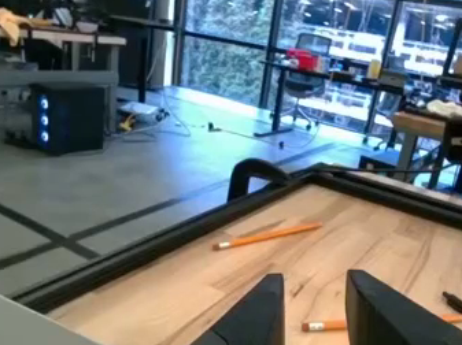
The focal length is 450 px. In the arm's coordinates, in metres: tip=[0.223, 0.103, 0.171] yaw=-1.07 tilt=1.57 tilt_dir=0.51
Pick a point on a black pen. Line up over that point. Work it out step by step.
Black pen: at (454, 300)
Going straight down, the gripper lands: below the picture
Offset right in the picture ≈ 0.219 m
Offset up in the picture ≈ 0.330 m
Picture right, in the arm's axes = (cos(yaw), sin(yaw)) = (cos(-1.07), sin(-1.07)) = (0.480, -0.877)
Picture up, in the arm's axes = (-sin(yaw), cos(yaw)) = (0.877, 0.480)
Move = offset right · picture right + offset up · picture up = 0.219 · (0.480, -0.877) + 0.330 · (0.877, 0.480) = (0.395, -0.034) m
Goal = tip + move = (0.223, 0.103) + (0.395, -0.034) = (0.618, 0.069) m
Length of the move = √(0.395² + (-0.034)²) = 0.396 m
Lined up before the move (within 0.02 m)? 0.396 ≥ 0.02, so no
